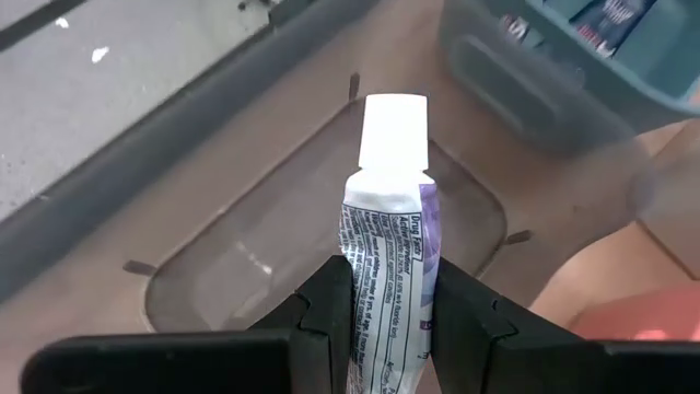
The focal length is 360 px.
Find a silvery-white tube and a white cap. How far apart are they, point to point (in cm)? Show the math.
Silvery-white tube: at (389, 217), depth ≈ 8.5 cm
White cap: at (395, 127), depth ≈ 9.2 cm
Offset across the image ≈ 2.3 cm
Depth offset = 9.2 - 8.5 = 0.7 cm
Total distance = √(offset across the image² + depth offset²) = √(2.3² + 0.7²) = 2.4 cm
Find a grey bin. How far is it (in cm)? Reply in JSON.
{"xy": [580, 100], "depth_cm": 14.4}
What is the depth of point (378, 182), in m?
0.088
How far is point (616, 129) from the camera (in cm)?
13.7
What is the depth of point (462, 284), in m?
0.080
